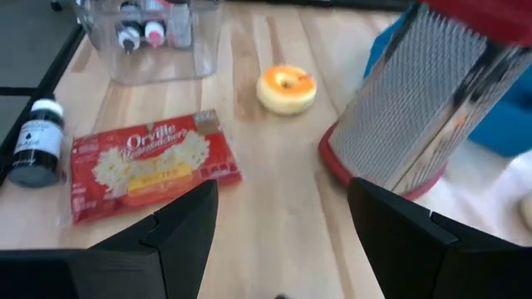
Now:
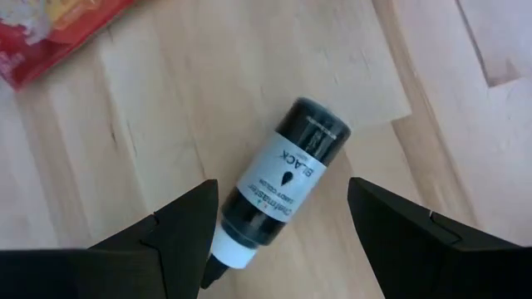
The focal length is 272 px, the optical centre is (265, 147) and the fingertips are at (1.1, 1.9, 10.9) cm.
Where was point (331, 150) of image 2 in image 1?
out of view
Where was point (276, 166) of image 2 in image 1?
out of view
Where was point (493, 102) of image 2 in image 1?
out of view
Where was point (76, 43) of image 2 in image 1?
[135, 208]
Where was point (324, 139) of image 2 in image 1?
out of view
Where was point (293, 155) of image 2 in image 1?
out of view
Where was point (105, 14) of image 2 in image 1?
[165, 197]
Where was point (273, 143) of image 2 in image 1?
out of view
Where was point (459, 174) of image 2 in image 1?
out of view
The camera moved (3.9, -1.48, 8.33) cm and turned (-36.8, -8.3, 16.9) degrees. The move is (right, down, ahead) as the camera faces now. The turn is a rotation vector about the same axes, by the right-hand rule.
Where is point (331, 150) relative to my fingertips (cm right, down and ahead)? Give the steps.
Match in image 1: out of view, so can't triangulate
Estimated depth: about 14.0 cm
Right of the camera = (x - centre x) * depth / focal length = (331 - 265) * 14.0 / 272 = 3.4 cm
Down from the camera = (y - centre y) * depth / focal length = (150 - 147) * 14.0 / 272 = 0.2 cm
From the fingertips = (right, down, depth) - fingertips = (3.4, 0.2, 14.0) - (1.1, 1.9, 10.9) = (2.3, -1.7, 3.1) cm
Would the fingertips close on that exact spot? no
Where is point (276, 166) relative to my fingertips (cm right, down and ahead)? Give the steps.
Match in image 1: out of view, so can't triangulate
Estimated depth: about 14.0 cm
Right of the camera = (x - centre x) * depth / focal length = (276 - 265) * 14.0 / 272 = 0.6 cm
Down from the camera = (y - centre y) * depth / focal length = (166 - 147) * 14.0 / 272 = 1.0 cm
From the fingertips = (right, down, depth) - fingertips = (0.6, 1.0, 14.0) - (1.1, 1.9, 10.9) = (-0.5, -0.9, 3.1) cm
Would the fingertips close on that exact spot? no
